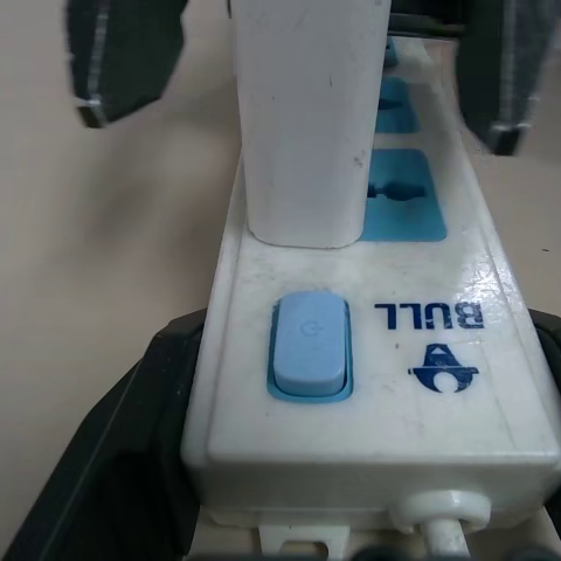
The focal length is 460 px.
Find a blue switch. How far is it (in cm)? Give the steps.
Location: (310, 353)
Opposite edges: (271, 346), (348, 346)
Span in the image = 348 - 271 = 77 px
Physical span ≈ 1.2 cm
Depth = focal length * physical span / span in the image = 460 * 1.2 / 77 = 7.2 cm
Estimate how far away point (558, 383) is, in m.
0.074
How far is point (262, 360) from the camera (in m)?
0.072
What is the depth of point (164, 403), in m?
0.067
